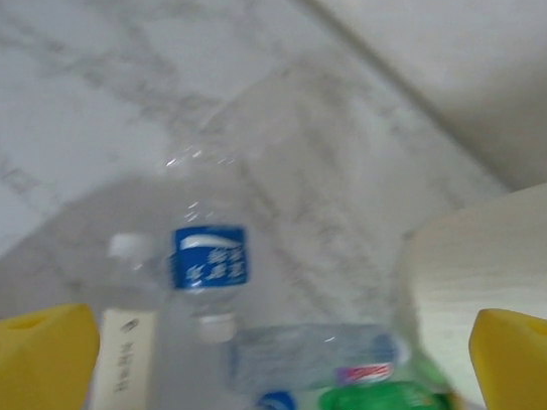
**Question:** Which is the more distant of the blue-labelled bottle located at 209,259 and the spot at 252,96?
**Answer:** The spot at 252,96.

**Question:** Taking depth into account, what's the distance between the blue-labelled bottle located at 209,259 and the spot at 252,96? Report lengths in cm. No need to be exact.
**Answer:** Approximately 19 centimeters.

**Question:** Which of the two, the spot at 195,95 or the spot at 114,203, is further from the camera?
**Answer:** The spot at 195,95.

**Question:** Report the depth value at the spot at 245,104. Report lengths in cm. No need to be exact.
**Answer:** Approximately 40 centimeters.

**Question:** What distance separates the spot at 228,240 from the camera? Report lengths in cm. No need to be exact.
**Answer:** Approximately 30 centimeters.

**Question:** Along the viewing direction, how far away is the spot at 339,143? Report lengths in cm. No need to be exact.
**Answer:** Approximately 45 centimeters.

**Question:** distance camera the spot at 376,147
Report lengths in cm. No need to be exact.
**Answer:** Approximately 47 centimeters.

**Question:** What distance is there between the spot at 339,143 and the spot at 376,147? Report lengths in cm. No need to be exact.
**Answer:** Approximately 5 centimeters.

